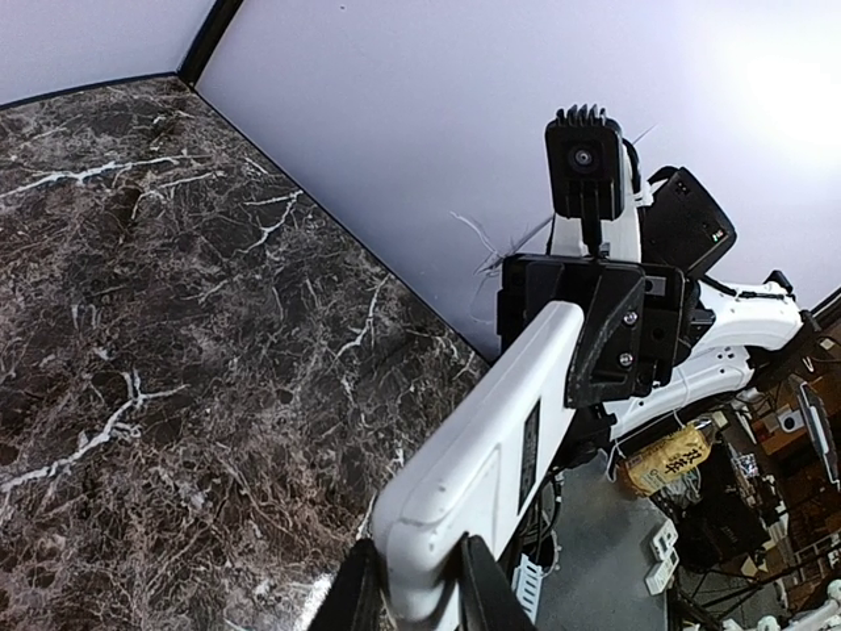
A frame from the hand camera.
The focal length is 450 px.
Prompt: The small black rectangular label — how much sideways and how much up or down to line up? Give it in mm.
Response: right: 34, up: 7

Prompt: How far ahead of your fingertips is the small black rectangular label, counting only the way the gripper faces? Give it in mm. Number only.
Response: 41

